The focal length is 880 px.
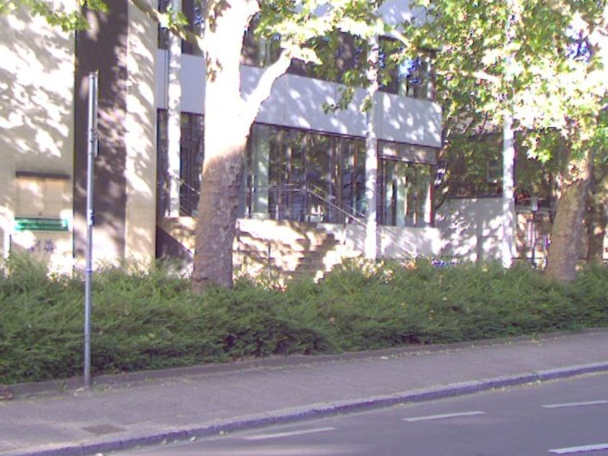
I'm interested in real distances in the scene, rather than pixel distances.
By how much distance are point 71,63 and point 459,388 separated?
11332 mm

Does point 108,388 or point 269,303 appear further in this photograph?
point 269,303

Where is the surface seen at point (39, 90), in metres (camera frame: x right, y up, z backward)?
(-5.40, 2.72, -17.62)

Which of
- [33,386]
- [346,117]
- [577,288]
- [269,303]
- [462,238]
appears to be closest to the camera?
[33,386]

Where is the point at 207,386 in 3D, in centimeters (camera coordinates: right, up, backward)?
(-104, -163, -936)

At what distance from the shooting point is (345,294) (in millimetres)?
13349

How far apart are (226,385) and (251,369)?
40.6 inches

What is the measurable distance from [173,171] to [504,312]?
921cm

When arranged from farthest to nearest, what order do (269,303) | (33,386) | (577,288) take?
(577,288)
(269,303)
(33,386)

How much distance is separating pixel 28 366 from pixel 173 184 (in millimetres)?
12688

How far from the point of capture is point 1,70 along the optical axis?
1703 centimetres

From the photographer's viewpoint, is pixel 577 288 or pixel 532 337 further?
pixel 577 288

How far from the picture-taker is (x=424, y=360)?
40.0ft

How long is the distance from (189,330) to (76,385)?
1811 millimetres

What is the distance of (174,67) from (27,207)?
5.75 meters

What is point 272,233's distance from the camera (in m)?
22.5

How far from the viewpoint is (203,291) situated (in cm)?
1095

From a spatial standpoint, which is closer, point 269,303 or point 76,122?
point 269,303

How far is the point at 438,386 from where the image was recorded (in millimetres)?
10294

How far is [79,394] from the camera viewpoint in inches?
339

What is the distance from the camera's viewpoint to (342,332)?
1262 centimetres

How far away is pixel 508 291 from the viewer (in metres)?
16.2

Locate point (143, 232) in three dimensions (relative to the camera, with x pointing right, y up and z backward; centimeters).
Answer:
(-360, -10, -1951)
